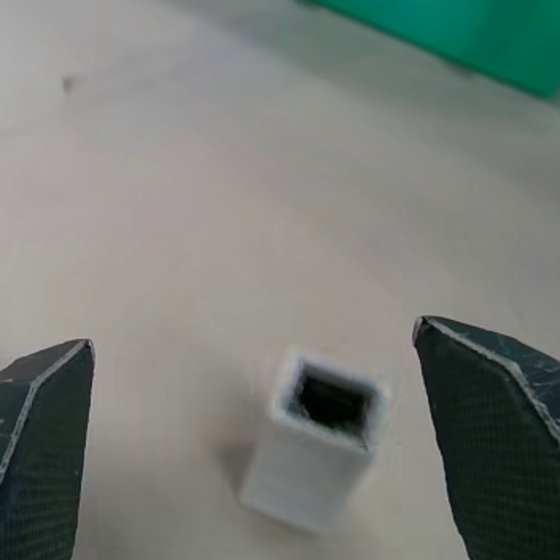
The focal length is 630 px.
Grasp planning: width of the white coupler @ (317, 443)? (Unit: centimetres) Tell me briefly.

Width-wise, the white coupler @ (317, 443) comes in at 1.9 centimetres.

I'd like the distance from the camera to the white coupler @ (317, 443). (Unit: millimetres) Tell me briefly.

From the lens, the white coupler @ (317, 443) is about 107 millimetres away.

